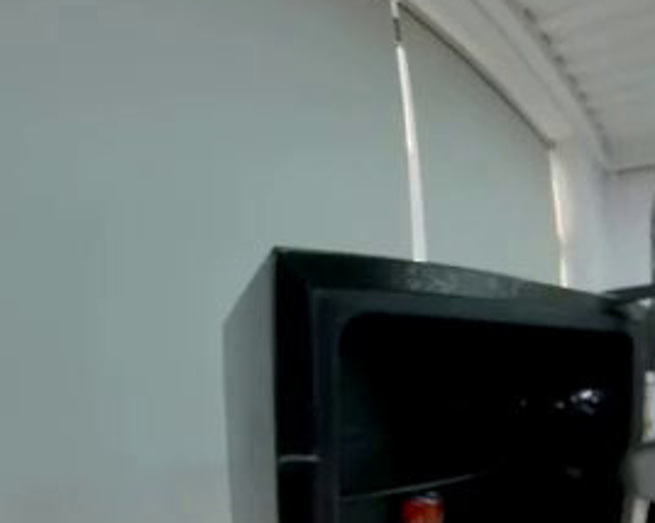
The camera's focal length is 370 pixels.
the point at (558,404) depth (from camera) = 36.1 cm
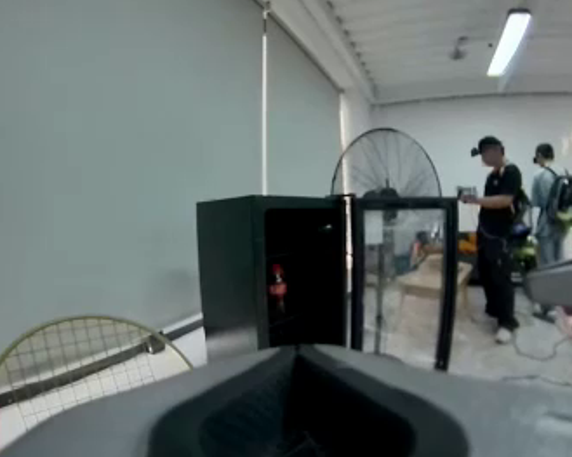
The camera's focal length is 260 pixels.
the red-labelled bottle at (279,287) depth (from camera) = 87.1 cm
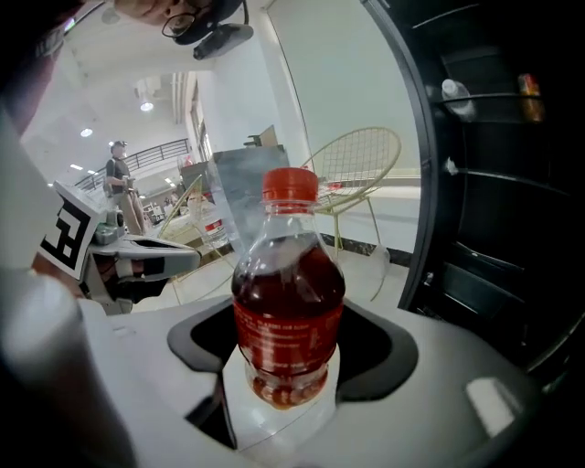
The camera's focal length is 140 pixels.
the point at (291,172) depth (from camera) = 7.5 cm
